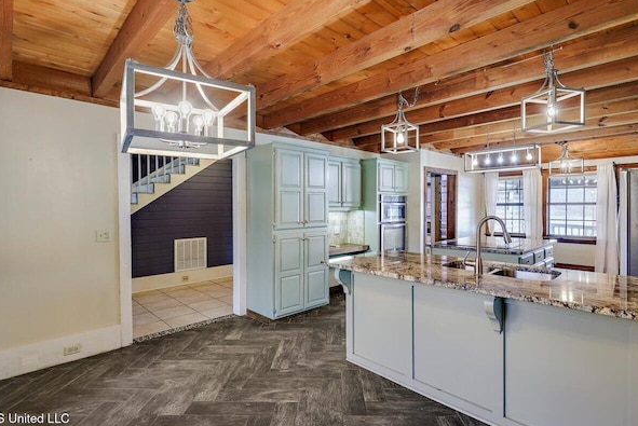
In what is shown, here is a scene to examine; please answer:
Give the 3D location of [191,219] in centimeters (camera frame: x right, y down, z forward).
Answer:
(-233, 12, 632)

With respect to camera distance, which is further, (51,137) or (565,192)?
(565,192)

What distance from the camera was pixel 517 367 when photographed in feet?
6.98

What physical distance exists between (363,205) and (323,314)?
1.96 metres

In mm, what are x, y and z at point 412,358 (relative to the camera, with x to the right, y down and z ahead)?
(725, 1122, 2663)

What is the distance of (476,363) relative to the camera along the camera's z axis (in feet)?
7.57

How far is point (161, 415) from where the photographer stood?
2.44 m

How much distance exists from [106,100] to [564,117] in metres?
5.41

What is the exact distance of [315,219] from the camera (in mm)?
4658

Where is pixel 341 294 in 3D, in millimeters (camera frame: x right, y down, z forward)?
(360, 1290, 5440)

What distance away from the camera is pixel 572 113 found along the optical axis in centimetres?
433

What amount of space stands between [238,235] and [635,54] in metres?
4.20

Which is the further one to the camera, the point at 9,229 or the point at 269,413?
the point at 9,229

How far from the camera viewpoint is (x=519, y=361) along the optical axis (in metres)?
2.12

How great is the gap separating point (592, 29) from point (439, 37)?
0.90 metres

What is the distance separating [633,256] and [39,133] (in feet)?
19.4

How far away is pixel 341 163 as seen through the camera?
5312 mm

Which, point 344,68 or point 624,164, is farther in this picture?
point 624,164

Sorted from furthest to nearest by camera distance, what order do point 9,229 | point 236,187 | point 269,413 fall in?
point 236,187, point 9,229, point 269,413

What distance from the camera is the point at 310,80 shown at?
3097mm

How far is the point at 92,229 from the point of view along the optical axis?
3.38m

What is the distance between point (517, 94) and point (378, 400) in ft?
10.8

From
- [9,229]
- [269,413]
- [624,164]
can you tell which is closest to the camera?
[269,413]
